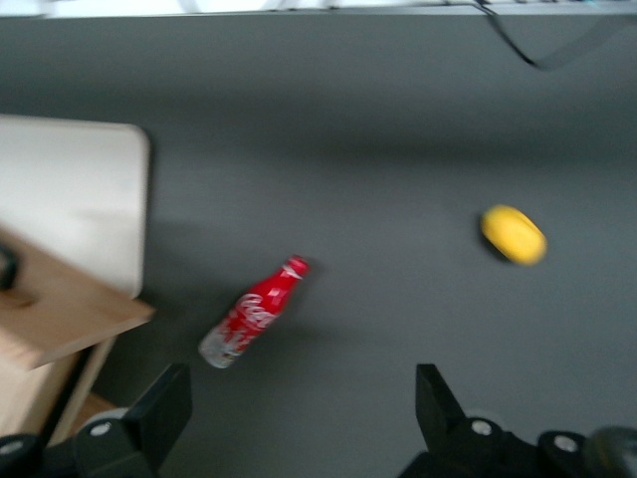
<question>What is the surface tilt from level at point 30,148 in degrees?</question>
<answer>Around 0°</answer>
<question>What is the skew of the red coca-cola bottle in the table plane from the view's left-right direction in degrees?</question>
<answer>Around 47°</answer>
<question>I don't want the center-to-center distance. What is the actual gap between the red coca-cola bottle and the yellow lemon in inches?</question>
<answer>Around 9 in</answer>
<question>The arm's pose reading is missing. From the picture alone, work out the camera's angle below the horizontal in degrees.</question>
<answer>Around 83°</answer>
